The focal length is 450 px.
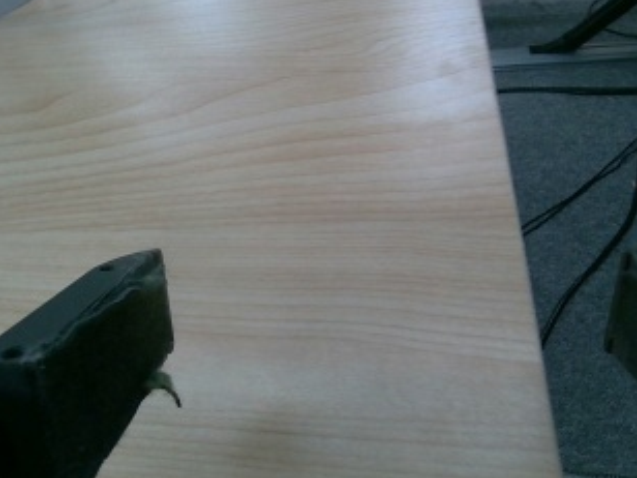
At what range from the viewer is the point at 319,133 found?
177 mm

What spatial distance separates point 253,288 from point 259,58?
0.128 m

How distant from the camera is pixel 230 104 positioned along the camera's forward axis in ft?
0.651

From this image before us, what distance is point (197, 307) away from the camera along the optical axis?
0.139m

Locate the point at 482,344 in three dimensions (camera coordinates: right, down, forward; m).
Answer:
(0.043, 0.028, 0.115)

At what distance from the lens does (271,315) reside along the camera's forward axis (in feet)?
0.433

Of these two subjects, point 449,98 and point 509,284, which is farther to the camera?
point 449,98

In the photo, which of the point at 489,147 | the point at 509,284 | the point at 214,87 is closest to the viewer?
the point at 509,284

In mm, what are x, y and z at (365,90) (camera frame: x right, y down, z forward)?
(20, -63, 189)

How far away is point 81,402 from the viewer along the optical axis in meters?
0.065

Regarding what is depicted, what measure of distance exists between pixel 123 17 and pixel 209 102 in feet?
0.385

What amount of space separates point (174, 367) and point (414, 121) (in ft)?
0.395

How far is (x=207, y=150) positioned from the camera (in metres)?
0.182

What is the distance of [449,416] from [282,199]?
8.9 cm

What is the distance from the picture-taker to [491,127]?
162mm

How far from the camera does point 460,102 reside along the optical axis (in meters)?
0.174

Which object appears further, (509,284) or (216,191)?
(216,191)

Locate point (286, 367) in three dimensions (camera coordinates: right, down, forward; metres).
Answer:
(-0.008, 0.035, 0.122)

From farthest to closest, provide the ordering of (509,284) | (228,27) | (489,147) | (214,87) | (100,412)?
(228,27) → (214,87) → (489,147) → (509,284) → (100,412)

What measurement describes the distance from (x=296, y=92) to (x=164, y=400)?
13.3 centimetres

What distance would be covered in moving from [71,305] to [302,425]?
6.5 centimetres

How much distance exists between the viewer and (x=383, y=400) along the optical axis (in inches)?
4.40

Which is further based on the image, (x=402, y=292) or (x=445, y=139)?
(x=445, y=139)
